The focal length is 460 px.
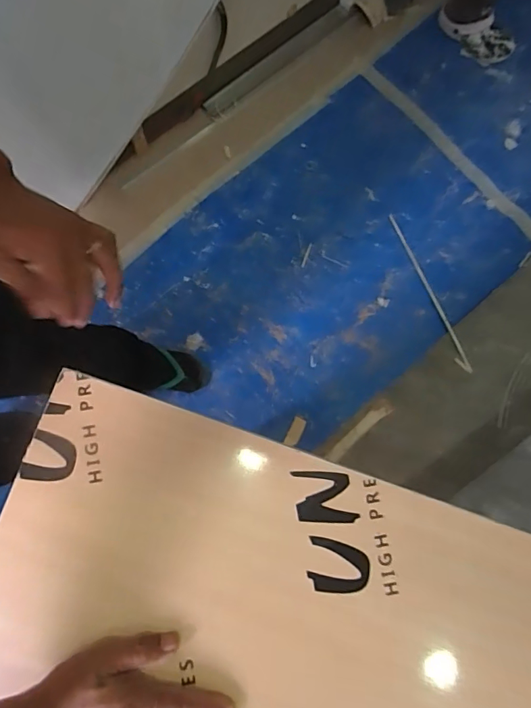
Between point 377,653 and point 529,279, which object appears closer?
point 377,653

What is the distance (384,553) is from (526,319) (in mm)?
1094

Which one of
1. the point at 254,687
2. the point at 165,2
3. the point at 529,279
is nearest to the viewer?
the point at 254,687

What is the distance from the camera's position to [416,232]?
137.1 centimetres

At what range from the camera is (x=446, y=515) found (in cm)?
43.4

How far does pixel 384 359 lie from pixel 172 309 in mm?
610

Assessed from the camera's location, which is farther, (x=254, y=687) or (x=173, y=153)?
(x=173, y=153)

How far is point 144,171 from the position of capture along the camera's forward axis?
1378 millimetres

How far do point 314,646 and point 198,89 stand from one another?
1.41 metres

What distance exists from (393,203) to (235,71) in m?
0.60

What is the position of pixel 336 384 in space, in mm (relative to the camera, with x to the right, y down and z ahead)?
(197, 84, 1288)

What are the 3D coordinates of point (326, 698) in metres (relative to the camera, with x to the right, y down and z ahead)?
(0.056, 0.318, 0.426)

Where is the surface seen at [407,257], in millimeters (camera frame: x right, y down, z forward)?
(420, -286, 1363)

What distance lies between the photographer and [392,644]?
428 mm

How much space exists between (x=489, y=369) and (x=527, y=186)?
58.5 centimetres

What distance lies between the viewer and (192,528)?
1.419 ft

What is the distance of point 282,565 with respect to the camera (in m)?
0.43

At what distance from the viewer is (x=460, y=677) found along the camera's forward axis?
0.42 metres

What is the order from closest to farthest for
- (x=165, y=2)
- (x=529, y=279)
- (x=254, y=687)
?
(x=254, y=687) < (x=165, y=2) < (x=529, y=279)

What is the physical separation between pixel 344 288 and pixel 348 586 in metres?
1.00

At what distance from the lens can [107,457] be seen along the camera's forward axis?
17.48 inches

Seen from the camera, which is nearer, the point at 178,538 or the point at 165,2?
the point at 178,538

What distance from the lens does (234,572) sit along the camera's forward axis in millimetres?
429
